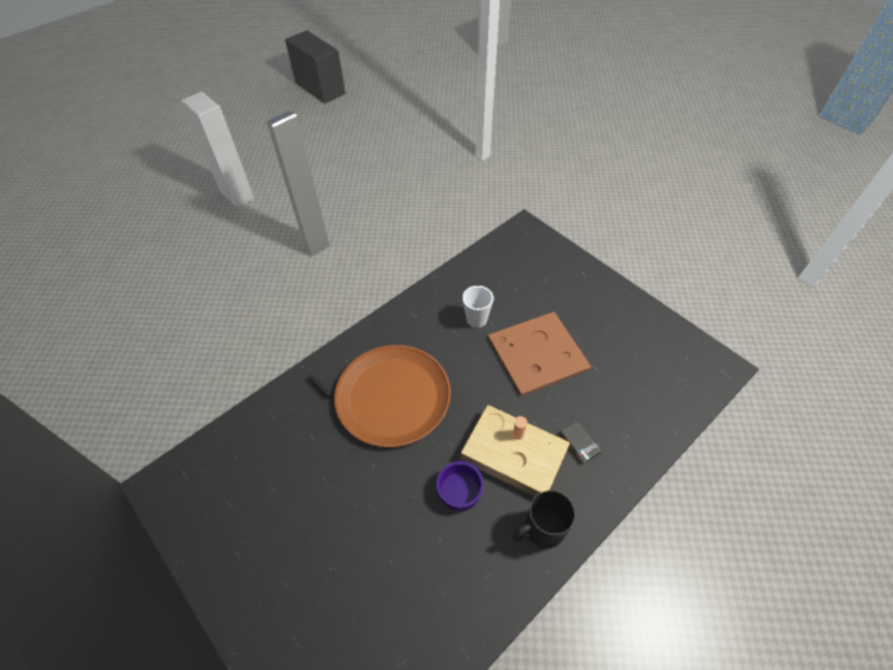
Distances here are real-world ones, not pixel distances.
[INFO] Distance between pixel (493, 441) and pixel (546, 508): 16.3 cm
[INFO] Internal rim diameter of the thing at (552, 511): 7.7 cm
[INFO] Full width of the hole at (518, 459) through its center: 3.5 cm
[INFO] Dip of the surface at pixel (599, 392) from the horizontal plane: 0°
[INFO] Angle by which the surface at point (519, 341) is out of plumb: 89°
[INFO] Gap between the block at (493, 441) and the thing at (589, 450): 0.9 cm
